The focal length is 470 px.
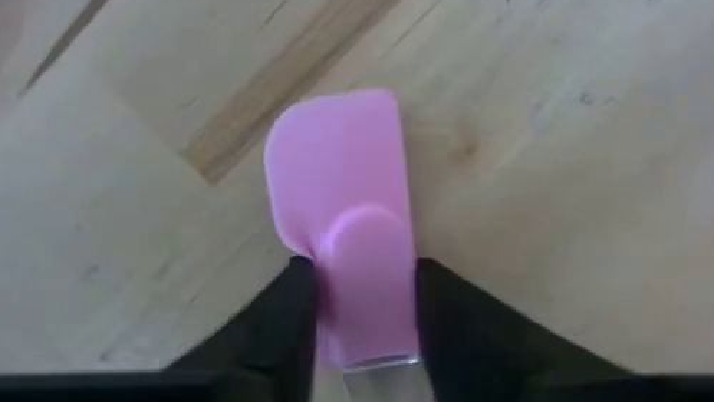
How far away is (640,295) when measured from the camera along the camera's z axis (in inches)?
4.42

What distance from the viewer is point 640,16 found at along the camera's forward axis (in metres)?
0.102

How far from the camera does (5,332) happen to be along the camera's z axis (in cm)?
11.1

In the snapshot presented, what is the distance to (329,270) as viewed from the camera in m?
0.101

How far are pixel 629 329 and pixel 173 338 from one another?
4.30 inches

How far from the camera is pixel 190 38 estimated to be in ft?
0.330

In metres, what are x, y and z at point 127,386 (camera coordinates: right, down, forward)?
(-0.018, 0.014, 0.034)

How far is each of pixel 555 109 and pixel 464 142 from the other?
0.068ft

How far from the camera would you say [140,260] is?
0.108m

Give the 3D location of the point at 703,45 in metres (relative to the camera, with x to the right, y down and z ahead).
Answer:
(0.074, -0.033, 0.104)

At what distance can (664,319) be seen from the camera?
113 mm

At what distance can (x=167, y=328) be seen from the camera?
11.1 cm

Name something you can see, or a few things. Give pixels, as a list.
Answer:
- spatula (346, 214)

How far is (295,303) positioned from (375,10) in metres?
0.064

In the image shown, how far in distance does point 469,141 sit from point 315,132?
1.35 inches
